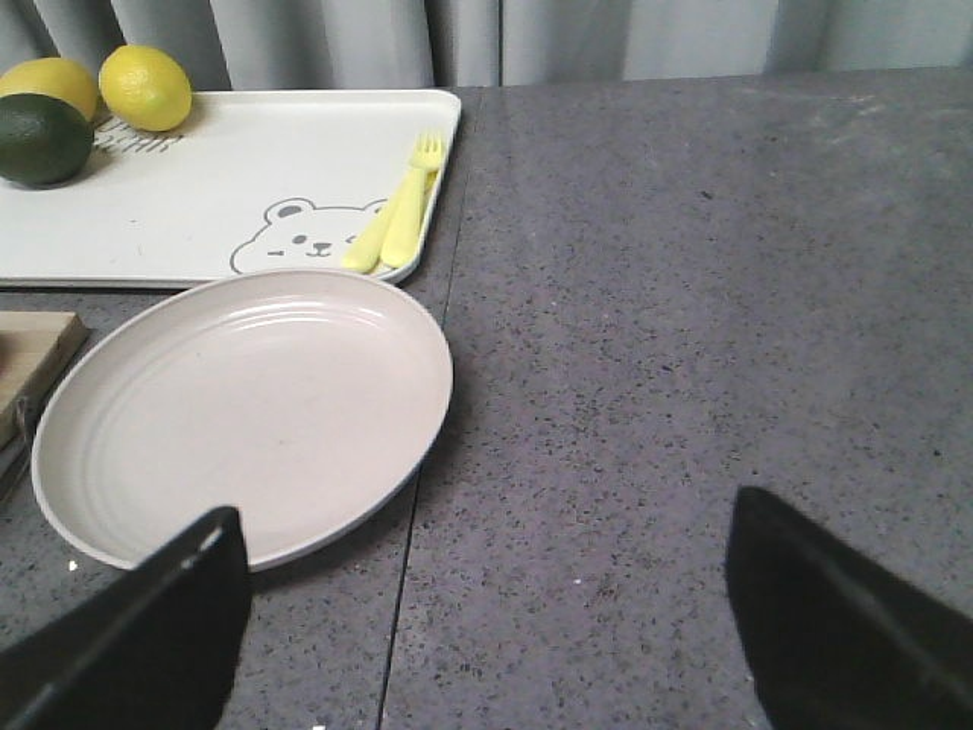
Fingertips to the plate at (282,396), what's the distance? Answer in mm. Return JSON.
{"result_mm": 304}

